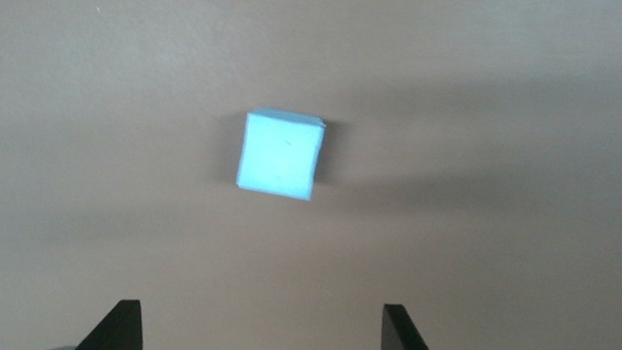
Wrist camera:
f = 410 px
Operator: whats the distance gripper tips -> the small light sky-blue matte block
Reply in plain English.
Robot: The gap between the jaw tips and the small light sky-blue matte block is about 181 millimetres.
